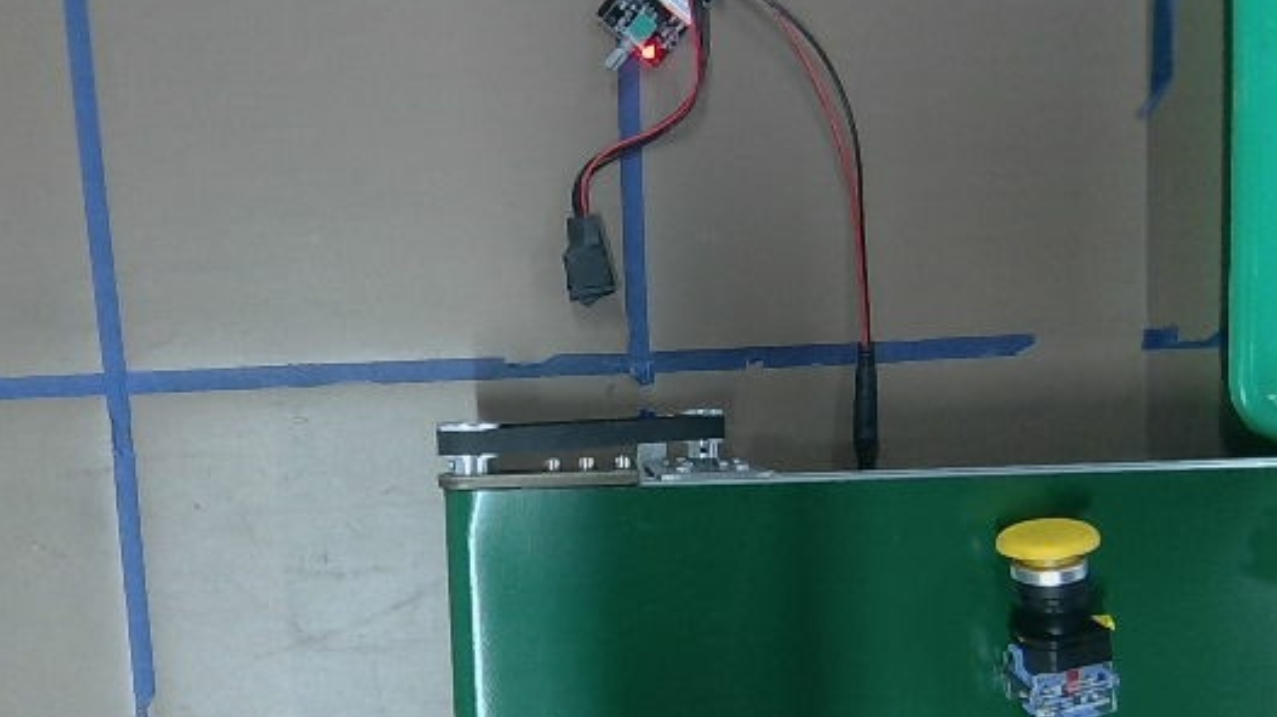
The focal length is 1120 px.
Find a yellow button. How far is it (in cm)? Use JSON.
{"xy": [1050, 543], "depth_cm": 45.4}
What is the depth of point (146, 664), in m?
0.53
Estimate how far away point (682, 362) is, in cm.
52.0
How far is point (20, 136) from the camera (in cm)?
49.4
